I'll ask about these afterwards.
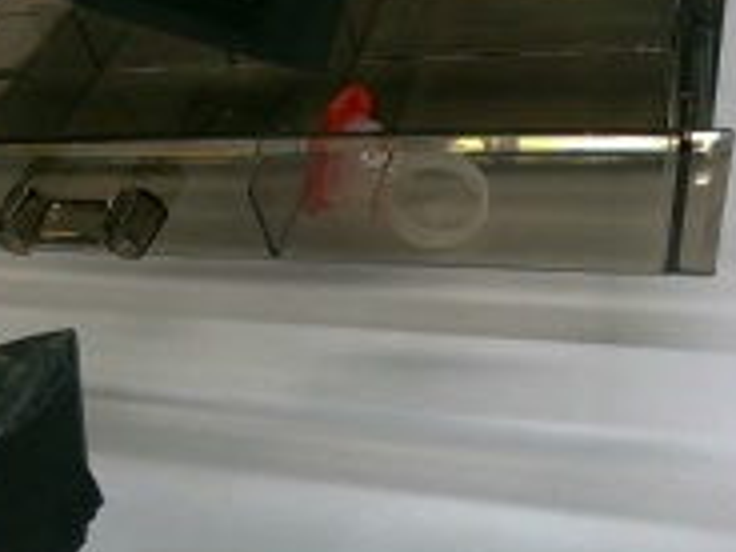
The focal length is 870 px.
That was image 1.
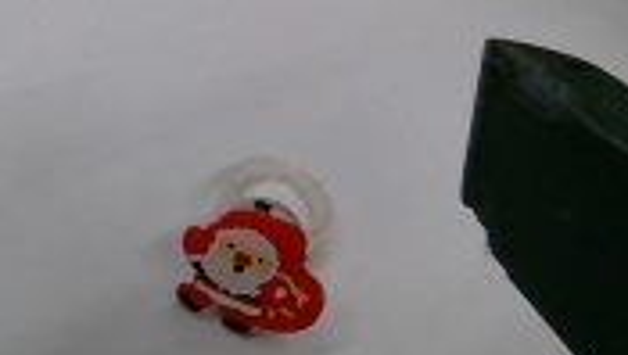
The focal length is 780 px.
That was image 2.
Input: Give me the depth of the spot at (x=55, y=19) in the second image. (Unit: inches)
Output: 6.3 in
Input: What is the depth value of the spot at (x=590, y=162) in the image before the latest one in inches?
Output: 5.3 in
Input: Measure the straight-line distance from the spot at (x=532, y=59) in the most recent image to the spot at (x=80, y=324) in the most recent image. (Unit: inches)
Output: 3.3 in
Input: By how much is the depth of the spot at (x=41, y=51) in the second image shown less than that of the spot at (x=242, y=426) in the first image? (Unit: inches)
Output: 1.1 in
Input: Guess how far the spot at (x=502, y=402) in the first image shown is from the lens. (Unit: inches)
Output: 6.9 in
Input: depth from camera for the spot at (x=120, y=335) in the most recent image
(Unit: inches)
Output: 5.2 in
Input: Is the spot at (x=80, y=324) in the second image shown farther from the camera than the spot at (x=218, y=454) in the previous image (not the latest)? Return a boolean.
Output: false
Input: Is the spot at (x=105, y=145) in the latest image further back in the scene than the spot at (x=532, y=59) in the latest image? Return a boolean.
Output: true
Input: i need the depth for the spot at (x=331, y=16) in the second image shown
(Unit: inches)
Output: 7.1 in
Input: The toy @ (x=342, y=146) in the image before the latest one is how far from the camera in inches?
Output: 5.6 in
